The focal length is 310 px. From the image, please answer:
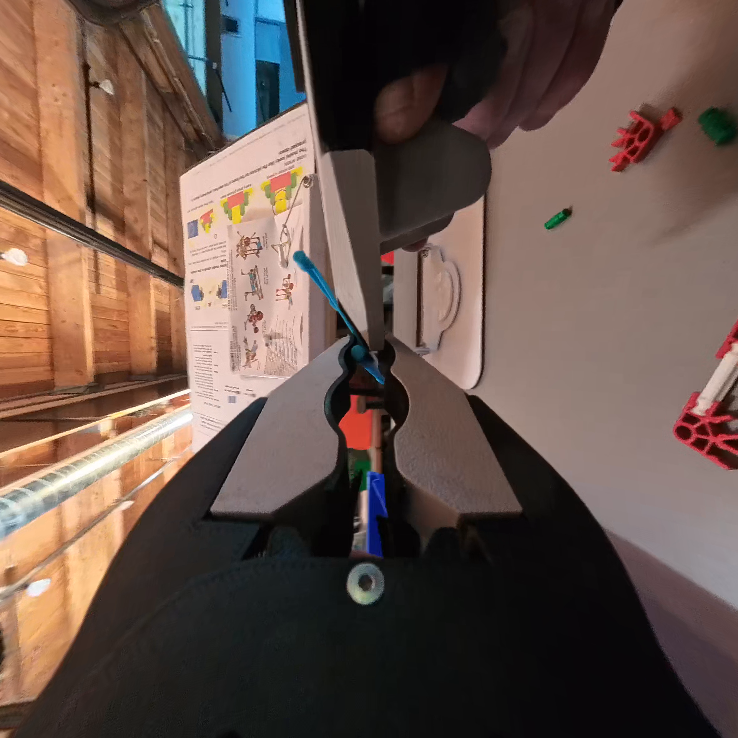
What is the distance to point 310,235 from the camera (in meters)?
0.305

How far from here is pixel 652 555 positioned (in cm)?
15.8

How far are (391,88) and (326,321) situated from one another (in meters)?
0.249

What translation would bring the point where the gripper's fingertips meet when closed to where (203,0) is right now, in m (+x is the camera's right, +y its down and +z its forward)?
(-2.578, -5.737, 4.682)

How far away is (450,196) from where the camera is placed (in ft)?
0.345

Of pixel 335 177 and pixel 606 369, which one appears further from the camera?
pixel 606 369

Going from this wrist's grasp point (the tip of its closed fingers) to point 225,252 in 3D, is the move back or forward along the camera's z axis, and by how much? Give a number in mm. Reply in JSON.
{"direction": "forward", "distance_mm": 270}

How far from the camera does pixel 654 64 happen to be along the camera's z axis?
158 millimetres

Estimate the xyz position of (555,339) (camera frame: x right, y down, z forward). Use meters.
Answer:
(0.134, -0.021, 0.222)

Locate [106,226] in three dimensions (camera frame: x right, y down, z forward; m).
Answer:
(-3.087, -1.671, 3.644)

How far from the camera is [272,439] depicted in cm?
8.0

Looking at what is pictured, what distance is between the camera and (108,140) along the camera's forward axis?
12.115ft

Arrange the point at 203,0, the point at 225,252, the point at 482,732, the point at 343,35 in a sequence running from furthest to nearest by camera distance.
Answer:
the point at 203,0 → the point at 225,252 → the point at 343,35 → the point at 482,732

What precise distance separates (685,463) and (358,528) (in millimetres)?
1088

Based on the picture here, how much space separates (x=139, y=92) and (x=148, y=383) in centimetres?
369.3

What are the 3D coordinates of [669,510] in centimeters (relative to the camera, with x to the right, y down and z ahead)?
(14.6, 6.9, 15.0)

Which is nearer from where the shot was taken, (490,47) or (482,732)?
(482,732)

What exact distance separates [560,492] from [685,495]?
0.135 meters

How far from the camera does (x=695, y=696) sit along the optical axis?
0.140 meters

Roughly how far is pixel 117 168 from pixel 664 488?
18.354ft

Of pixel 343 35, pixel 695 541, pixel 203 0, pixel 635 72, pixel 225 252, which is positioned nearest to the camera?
pixel 343 35

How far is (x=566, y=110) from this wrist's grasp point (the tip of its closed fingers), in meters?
0.221

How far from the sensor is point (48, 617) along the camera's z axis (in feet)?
9.438

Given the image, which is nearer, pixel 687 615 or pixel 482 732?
pixel 482 732

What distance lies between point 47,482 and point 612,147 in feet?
9.608

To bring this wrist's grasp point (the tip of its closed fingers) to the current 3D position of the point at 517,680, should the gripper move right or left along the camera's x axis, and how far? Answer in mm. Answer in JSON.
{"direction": "right", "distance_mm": 19}

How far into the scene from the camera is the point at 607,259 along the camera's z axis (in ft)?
0.599
